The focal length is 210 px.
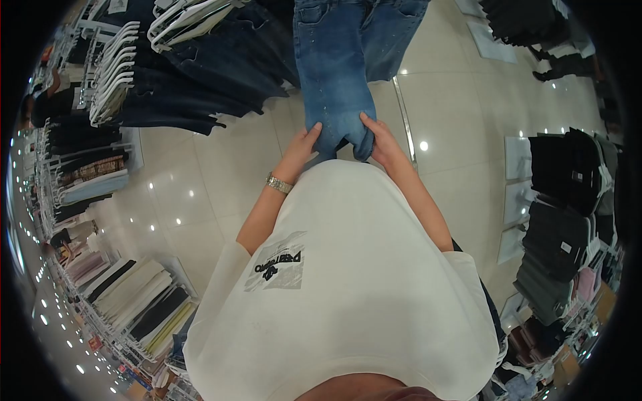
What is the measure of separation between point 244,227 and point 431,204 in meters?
0.42

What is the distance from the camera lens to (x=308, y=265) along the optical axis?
0.23 m

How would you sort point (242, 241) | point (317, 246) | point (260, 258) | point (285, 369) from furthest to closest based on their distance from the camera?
point (242, 241) → point (260, 258) → point (317, 246) → point (285, 369)

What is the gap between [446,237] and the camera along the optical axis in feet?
1.27

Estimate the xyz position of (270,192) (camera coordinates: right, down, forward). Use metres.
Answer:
(-0.109, -0.010, 0.439)

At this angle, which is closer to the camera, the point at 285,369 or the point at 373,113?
the point at 285,369

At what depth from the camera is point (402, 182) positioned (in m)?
0.44

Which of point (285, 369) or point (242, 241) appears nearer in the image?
point (285, 369)

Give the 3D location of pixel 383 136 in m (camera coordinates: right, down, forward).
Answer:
(0.142, -0.136, 0.433)

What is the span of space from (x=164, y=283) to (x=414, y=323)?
2.29m

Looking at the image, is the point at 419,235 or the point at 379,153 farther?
the point at 379,153

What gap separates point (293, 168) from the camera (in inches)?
17.50

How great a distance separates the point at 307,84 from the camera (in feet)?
1.75

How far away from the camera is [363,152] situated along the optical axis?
1.609 feet

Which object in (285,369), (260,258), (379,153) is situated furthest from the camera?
(379,153)

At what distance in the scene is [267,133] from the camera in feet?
4.89

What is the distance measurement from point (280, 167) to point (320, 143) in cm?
11.4

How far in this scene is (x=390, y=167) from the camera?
46.0 cm

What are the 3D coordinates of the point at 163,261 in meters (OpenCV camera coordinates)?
(-1.790, 0.745, 1.751)

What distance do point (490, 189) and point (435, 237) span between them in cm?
180.4

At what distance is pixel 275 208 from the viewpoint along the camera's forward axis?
0.44 m

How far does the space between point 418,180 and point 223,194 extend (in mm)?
1590

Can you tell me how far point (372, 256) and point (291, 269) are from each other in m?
0.10
